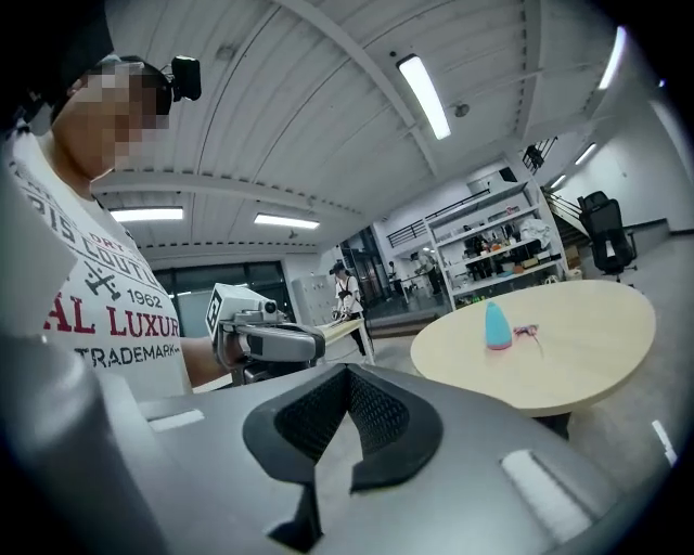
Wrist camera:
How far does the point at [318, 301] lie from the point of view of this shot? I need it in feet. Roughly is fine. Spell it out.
thirteen feet
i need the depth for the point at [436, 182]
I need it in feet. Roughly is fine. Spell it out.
nine feet
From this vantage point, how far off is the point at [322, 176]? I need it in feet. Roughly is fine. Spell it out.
seven feet
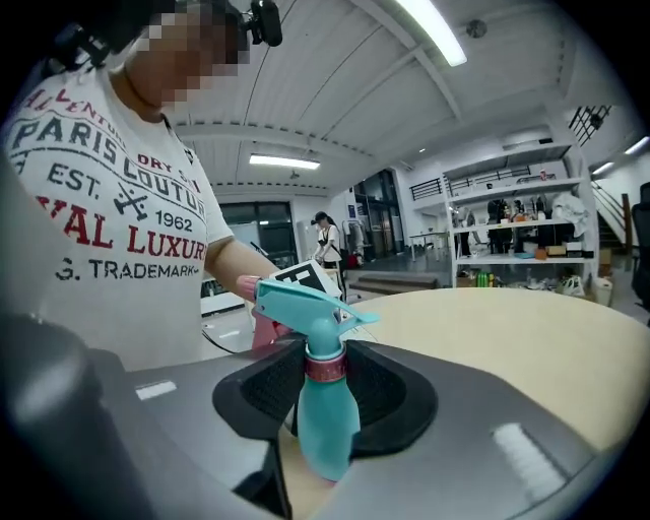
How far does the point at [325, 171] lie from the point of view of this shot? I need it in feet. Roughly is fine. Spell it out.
eleven feet
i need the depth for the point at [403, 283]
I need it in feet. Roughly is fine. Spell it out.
nine feet
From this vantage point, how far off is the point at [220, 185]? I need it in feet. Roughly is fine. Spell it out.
nine feet
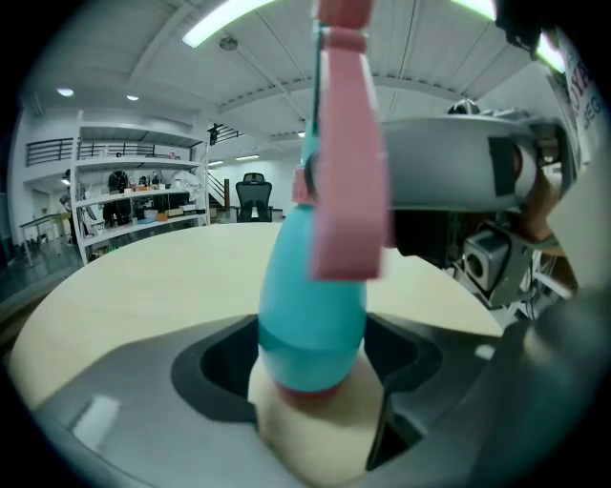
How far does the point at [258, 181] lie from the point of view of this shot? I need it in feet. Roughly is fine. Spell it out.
six feet
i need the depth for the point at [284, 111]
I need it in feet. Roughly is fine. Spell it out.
eight feet
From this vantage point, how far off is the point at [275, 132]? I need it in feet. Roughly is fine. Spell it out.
twelve feet
